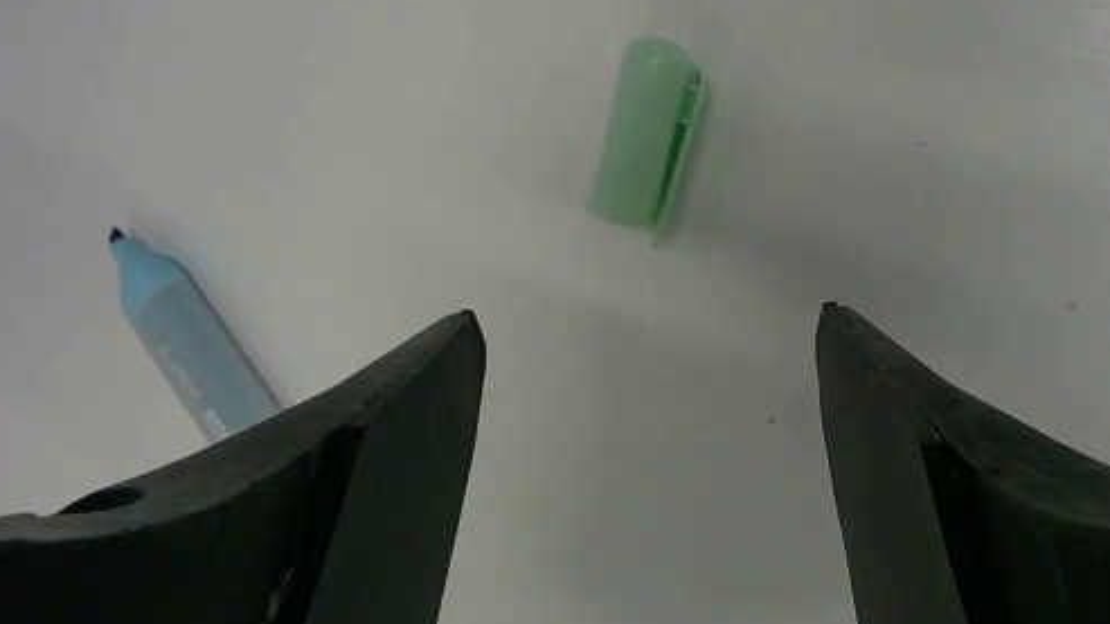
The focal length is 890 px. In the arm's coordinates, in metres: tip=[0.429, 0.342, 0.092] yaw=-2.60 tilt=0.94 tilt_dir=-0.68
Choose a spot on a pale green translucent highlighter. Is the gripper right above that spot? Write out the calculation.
Pale green translucent highlighter: pixel (658, 104)
Going straight down, the gripper lands at: (766, 294)
Error right in the image ≈ -0.017 m
Error up in the image ≈ 0.042 m
Image right, in the arm's axes = (cos(yaw), sin(yaw)) = (cos(-2.60), sin(-2.60)) = (-0.857, -0.516)
Image up, in the arm's axes = (-sin(yaw), cos(yaw)) = (0.516, -0.857)
Move = error right * image right + error up * image up = -0.017 * (-0.857, -0.516) + 0.042 * (0.516, -0.857) = (0.036, -0.027) m
Goal = tip + move = (0.429, 0.342) + (0.036, -0.027) = (0.465, 0.315) m
Distance to move = sqrt(0.036^2 + (-0.027)^2) = 0.045 m
Lined up (within 0.02 m)? 0.045 >= 0.02, so no
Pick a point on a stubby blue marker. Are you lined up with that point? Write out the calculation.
Stubby blue marker: pixel (212, 377)
Going straight down, the gripper lands at: (766, 294)
Error right in the image ≈ -0.167 m
Error up in the image ≈ -0.029 m
Image right, in the arm's axes = (cos(yaw), sin(yaw)) = (cos(-2.60), sin(-2.60)) = (-0.857, -0.516)
Image up, in the arm's axes = (-sin(yaw), cos(yaw)) = (0.516, -0.857)
Move = error right * image right + error up * image up = -0.167 * (-0.857, -0.516) + (-0.029) * (0.516, -0.857) = (0.128, 0.111) m
Goal = tip + move = (0.429, 0.342) + (0.128, 0.111) = (0.557, 0.453) m
Distance to move = sqrt(0.128^2 + 0.111^2) = 0.169 m
Lined up (within 0.02 m)? 0.169 >= 0.02, so no
